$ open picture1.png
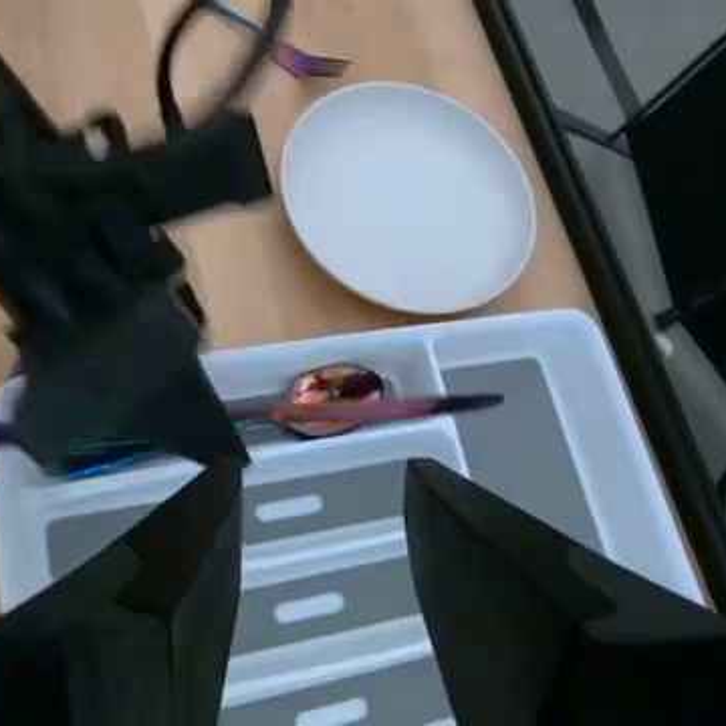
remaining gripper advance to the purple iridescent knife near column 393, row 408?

11.4 inches

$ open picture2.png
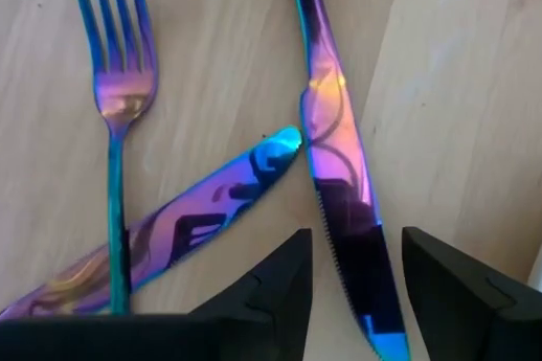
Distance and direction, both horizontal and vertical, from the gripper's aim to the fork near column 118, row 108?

3.5 inches left; 1.5 inches up

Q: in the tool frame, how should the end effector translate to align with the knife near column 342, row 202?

0.1 inches left; 0.3 inches up

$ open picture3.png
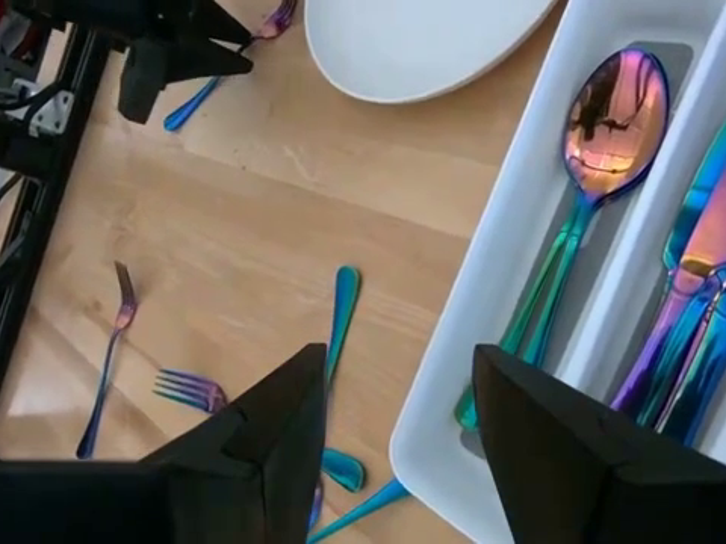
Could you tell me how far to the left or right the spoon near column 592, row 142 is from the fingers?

4.0 inches right

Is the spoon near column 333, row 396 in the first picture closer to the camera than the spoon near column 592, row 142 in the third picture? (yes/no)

No

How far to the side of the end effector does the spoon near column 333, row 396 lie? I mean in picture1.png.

1.2 inches right

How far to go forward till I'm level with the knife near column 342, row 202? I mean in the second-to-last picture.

0.6 inches

